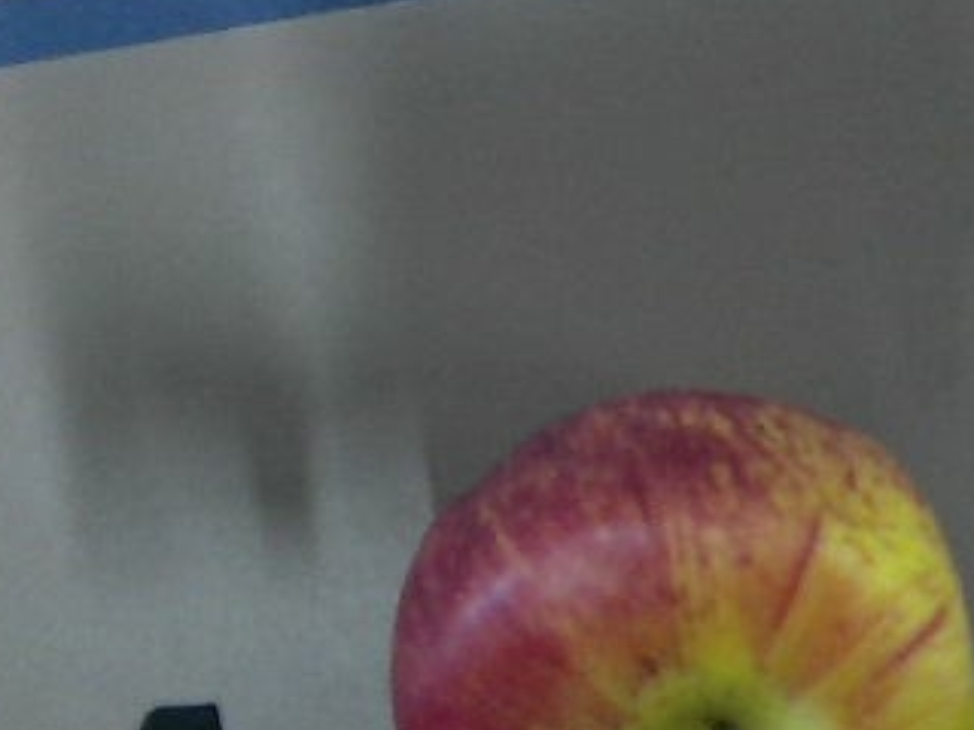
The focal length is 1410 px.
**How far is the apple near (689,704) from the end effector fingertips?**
0.018 meters

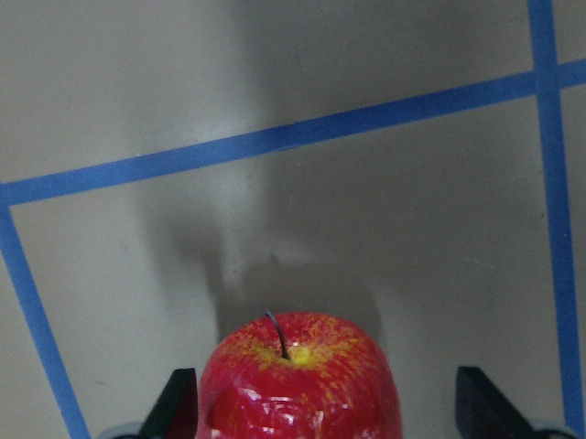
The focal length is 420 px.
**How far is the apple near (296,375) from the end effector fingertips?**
0.025 meters

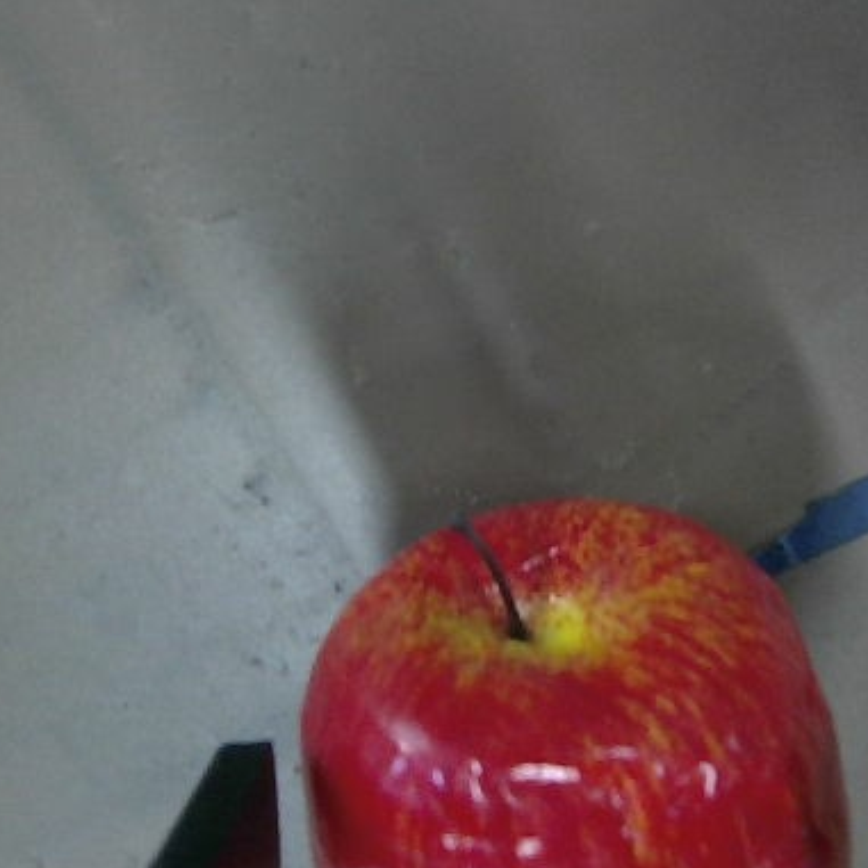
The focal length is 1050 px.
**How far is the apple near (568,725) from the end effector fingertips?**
0.037 meters

